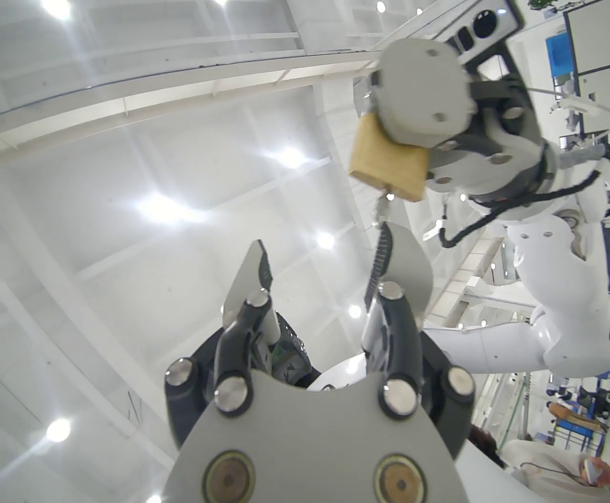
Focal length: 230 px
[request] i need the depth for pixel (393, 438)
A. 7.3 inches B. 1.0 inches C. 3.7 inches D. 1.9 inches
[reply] D
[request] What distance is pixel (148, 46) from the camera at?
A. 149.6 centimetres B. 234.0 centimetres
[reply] B
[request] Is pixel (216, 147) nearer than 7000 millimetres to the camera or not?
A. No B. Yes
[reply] B
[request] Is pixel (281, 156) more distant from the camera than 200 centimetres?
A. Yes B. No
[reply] A
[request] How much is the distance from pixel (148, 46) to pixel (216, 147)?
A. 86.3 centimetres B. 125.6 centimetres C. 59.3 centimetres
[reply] B
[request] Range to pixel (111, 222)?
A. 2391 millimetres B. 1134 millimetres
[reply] A
